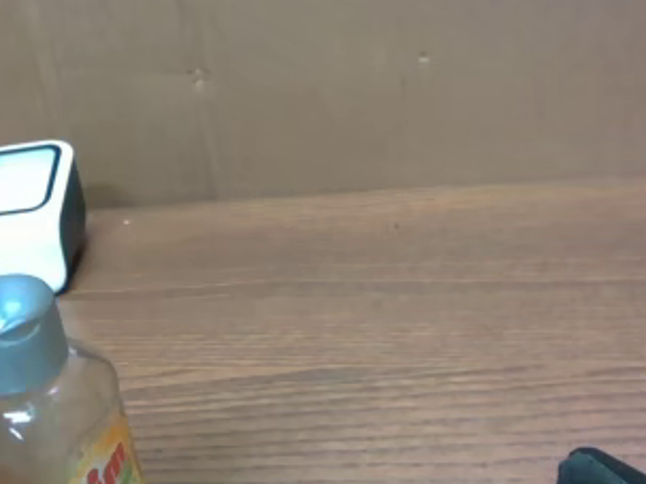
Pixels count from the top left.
Q: Tell me the distance between the camera and the spot at column 644, row 180.
A: The camera's distance to the spot at column 644, row 180 comes out to 0.607 metres.
Q: Need the closer of the spot at column 527, row 329 and the spot at column 450, row 13 to the camera.
A: Between the spot at column 527, row 329 and the spot at column 450, row 13, the one that comes first in depth is the spot at column 527, row 329.
Q: Is the spot at column 24, row 167 nearer than 0.71 metres to the camera or not?
A: yes
Q: Tell me the distance from the viewpoint to the spot at column 593, row 15.
A: Looking through the camera, the spot at column 593, row 15 is about 0.558 metres away.
Q: Is the spot at column 446, row 199 at a shallower depth than the spot at column 267, row 342?
A: no
Q: Distance of the spot at column 450, row 13 relative to the spot at column 446, row 199?
A: The vector from the spot at column 446, row 199 to the spot at column 450, row 13 has a length of 0.152 metres.
